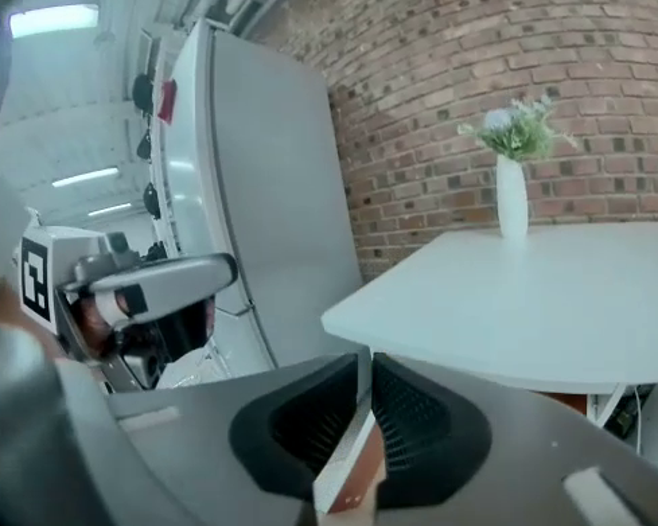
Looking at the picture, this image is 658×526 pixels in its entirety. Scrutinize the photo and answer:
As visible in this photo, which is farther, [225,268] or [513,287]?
[513,287]

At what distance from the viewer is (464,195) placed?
1.813 feet

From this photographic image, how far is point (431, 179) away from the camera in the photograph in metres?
0.618

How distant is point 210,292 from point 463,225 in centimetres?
71.5

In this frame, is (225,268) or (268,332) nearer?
(225,268)

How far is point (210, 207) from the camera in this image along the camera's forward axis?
0.449 meters

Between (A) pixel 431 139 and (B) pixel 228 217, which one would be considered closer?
(B) pixel 228 217

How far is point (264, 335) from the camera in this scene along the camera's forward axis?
1.818 ft

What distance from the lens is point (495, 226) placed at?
510mm

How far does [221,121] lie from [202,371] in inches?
62.70

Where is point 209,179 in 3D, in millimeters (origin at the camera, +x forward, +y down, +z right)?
(438, -191, -287)

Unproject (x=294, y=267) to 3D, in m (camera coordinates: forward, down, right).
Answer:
(0.629, 0.012, -0.108)

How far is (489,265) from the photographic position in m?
0.278

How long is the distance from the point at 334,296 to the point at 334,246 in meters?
0.188

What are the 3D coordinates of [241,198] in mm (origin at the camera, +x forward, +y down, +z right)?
(506, -164, -229)

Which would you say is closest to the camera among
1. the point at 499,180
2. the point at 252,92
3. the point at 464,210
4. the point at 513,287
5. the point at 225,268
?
the point at 225,268

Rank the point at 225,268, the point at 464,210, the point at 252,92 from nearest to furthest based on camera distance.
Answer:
the point at 225,268 → the point at 252,92 → the point at 464,210

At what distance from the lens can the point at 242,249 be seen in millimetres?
512

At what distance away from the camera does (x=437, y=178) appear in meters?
0.599

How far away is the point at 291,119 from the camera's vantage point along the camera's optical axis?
604mm

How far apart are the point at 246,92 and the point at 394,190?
60.4 cm

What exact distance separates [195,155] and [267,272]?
13.53 inches

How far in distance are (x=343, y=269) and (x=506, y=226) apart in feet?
1.904
